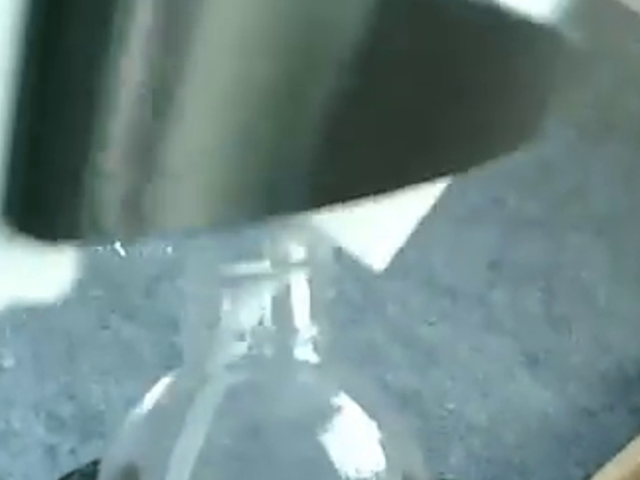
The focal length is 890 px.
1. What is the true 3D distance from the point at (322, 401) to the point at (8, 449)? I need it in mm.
I get 214 millimetres.
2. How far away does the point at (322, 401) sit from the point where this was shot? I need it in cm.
That's 9.5 centimetres.
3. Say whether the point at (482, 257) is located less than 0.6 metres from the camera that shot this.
Yes.
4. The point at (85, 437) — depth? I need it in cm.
The camera is 28.5 centimetres from the point at (85, 437).
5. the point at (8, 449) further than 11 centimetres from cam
Yes.
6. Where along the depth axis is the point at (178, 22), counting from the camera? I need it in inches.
I'd say 2.5 inches.
